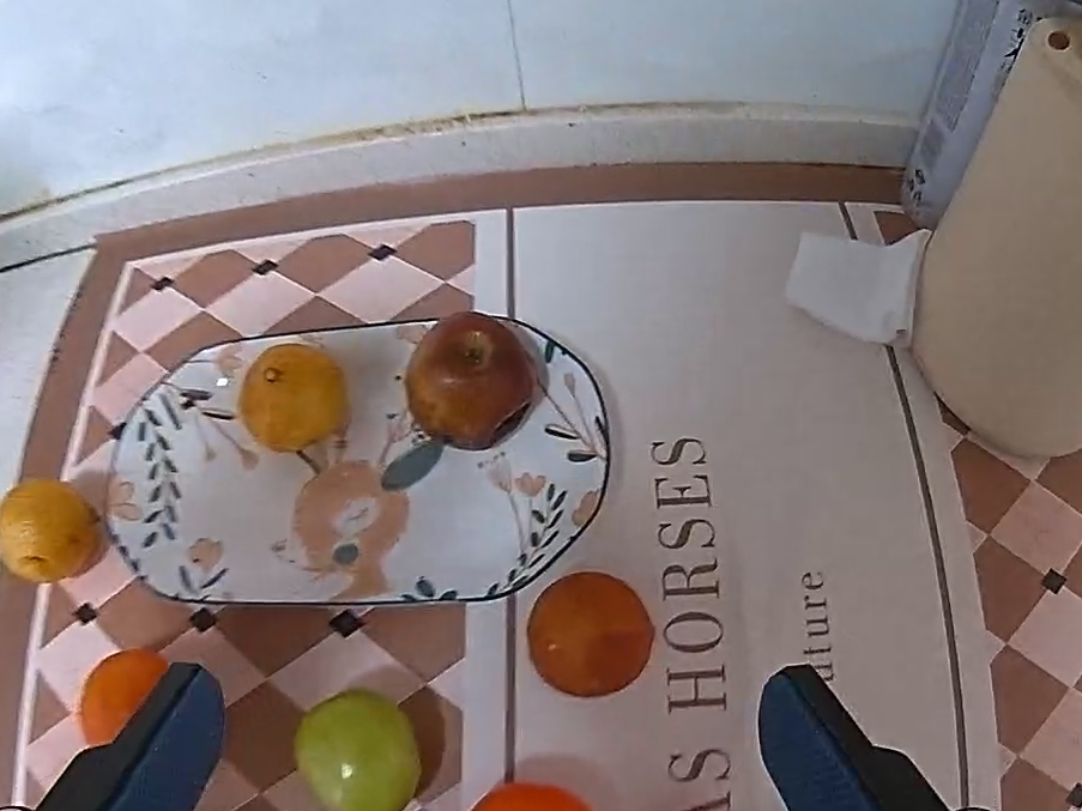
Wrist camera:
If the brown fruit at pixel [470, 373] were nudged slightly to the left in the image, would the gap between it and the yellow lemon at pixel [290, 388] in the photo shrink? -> yes
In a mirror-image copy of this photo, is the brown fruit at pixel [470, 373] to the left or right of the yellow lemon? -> left
